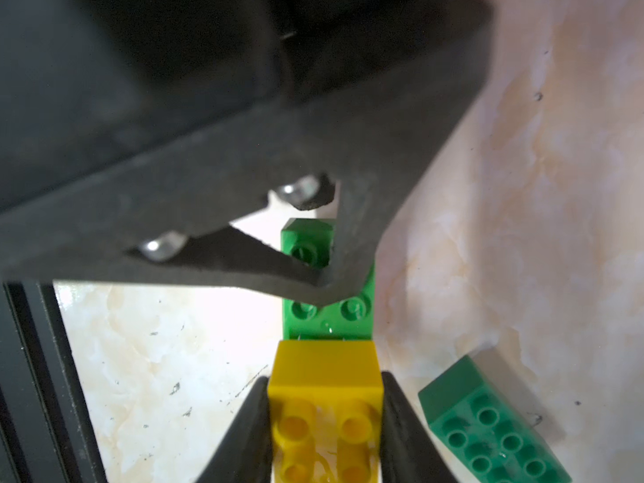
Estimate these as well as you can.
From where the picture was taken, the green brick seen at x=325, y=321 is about 101 mm away.
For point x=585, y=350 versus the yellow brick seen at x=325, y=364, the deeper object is point x=585, y=350.
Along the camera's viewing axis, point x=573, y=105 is 117 mm out.
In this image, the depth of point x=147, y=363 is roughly 155 mm.
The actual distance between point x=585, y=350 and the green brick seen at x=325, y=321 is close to 133 mm.
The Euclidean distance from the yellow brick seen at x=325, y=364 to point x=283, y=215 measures 65 mm.
